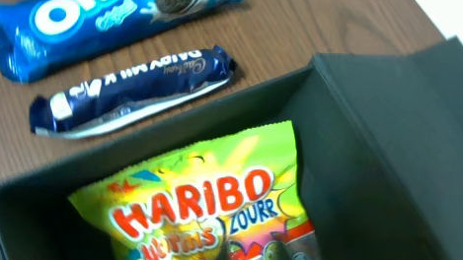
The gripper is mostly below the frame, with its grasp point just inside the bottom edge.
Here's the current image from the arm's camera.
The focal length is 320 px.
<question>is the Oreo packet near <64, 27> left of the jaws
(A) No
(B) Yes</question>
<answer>B</answer>
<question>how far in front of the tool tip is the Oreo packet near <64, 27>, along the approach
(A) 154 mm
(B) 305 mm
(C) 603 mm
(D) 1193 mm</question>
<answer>A</answer>
